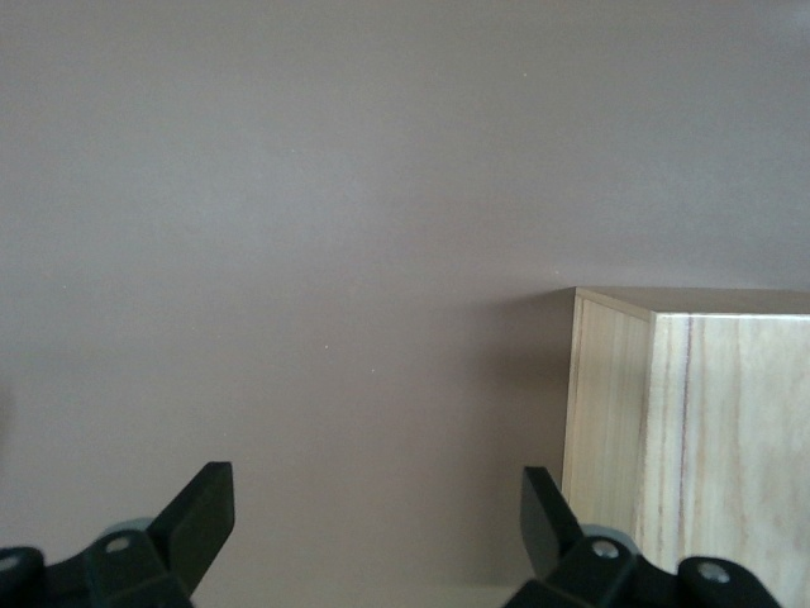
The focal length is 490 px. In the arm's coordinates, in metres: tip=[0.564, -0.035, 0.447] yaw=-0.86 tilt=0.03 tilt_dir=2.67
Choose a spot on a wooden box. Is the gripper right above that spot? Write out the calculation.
Wooden box: pixel (687, 431)
Where the gripper would land: (412, 322)
Error right in the picture ≈ 0.236 m
Error up in the picture ≈ -0.070 m
Picture right, in the arm's axes = (cos(yaw), sin(yaw)) = (cos(-0.86), sin(-0.86)) = (0.652, -0.758)
Picture up, in the arm's axes = (-sin(yaw), cos(yaw)) = (0.758, 0.652)
Move = error right × picture right + error up × picture up = 0.236 × (0.652, -0.758) + (-0.070) × (0.758, 0.652) = (0.101, -0.225) m
New position = tip + move = (0.564, -0.035) + (0.101, -0.225) = (0.665, -0.260) m
Distance to move = √(0.101² + (-0.225)²) = 0.247 m
Lined up (within 0.02 m)? 0.247 ≥ 0.02, so no
